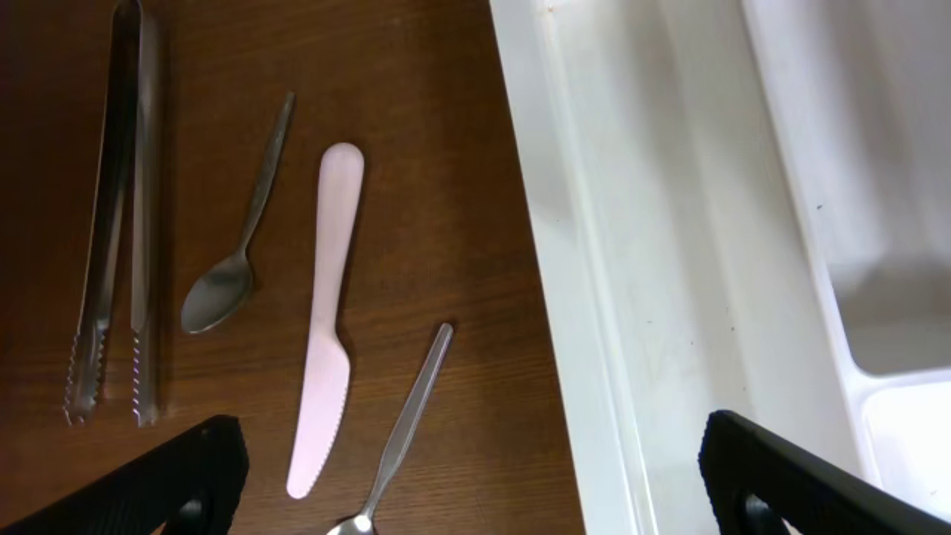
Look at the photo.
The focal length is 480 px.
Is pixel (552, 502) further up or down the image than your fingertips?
down
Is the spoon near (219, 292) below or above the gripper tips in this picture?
above
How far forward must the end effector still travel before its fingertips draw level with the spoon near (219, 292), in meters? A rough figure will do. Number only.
0.15
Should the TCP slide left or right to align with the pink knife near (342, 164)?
left
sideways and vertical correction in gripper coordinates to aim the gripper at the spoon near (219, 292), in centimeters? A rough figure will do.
14 left, then 5 down
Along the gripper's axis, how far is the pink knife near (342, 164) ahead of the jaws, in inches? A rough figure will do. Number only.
7
